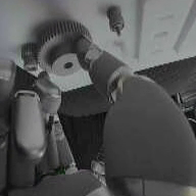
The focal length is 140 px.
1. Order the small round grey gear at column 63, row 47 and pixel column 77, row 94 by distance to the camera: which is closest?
the small round grey gear at column 63, row 47
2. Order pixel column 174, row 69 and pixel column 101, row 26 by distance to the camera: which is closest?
pixel column 101, row 26
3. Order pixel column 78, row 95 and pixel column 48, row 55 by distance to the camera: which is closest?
pixel column 48, row 55
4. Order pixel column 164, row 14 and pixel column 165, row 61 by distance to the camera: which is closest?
pixel column 164, row 14
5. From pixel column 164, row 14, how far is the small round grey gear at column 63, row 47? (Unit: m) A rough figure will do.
0.10 metres
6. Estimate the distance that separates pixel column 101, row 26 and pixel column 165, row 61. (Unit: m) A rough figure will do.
0.17 metres
